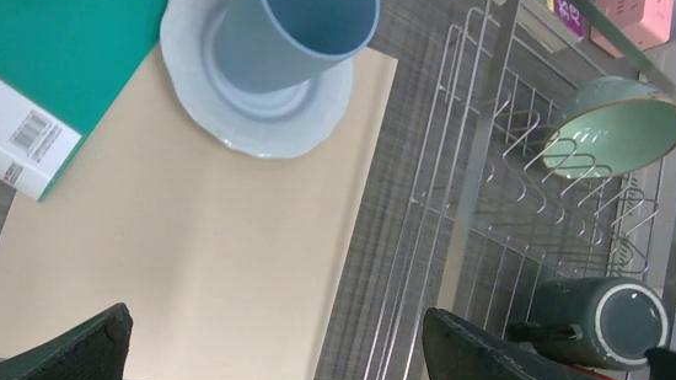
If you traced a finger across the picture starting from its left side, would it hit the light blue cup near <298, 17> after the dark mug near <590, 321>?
No.

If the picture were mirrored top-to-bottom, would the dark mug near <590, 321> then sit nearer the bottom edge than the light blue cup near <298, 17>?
No.

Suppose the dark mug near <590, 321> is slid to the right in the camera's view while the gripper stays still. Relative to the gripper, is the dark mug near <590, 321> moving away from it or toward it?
Away from it.

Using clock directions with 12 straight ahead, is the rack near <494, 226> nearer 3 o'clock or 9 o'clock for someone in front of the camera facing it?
9 o'clock.

